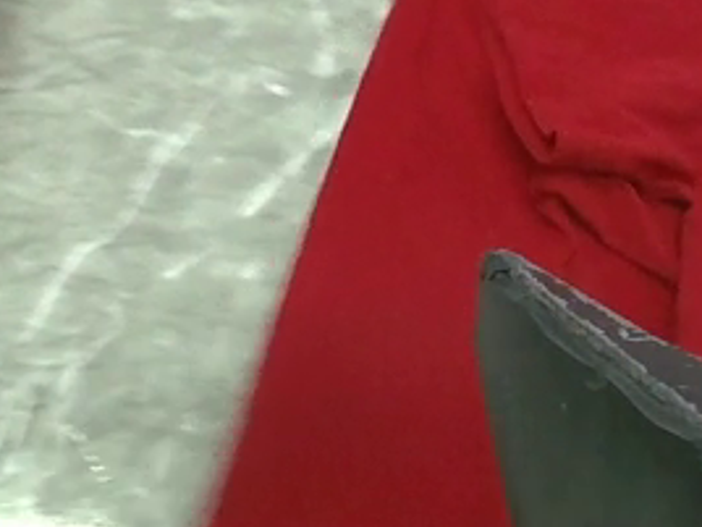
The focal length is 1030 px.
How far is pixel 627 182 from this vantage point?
48.2 centimetres

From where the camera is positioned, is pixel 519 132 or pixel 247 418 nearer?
pixel 247 418

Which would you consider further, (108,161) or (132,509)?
(108,161)

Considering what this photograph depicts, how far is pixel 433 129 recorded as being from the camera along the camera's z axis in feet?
1.545

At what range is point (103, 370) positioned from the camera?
0.394 meters

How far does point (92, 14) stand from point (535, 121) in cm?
21.0

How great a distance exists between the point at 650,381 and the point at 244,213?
34.4 cm

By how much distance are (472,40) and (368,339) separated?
0.165 meters

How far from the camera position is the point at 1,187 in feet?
1.358

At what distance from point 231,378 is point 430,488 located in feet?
0.281

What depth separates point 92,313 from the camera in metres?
0.402

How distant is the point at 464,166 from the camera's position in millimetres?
467

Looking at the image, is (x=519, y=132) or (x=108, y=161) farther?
(x=519, y=132)

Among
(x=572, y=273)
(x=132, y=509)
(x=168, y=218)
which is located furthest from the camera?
(x=572, y=273)

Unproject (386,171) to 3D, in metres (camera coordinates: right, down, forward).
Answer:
(0.015, -0.041, 0.456)

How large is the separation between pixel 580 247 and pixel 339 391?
131 mm

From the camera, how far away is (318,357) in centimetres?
41.4

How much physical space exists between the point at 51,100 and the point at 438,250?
180 millimetres

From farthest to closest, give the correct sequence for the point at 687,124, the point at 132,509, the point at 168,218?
the point at 687,124
the point at 168,218
the point at 132,509

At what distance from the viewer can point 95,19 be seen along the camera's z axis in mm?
457

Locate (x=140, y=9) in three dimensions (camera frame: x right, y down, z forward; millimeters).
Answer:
(-99, -119, 465)

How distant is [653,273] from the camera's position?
46.5 centimetres

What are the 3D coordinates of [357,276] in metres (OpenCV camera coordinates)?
(0.002, 0.005, 0.432)
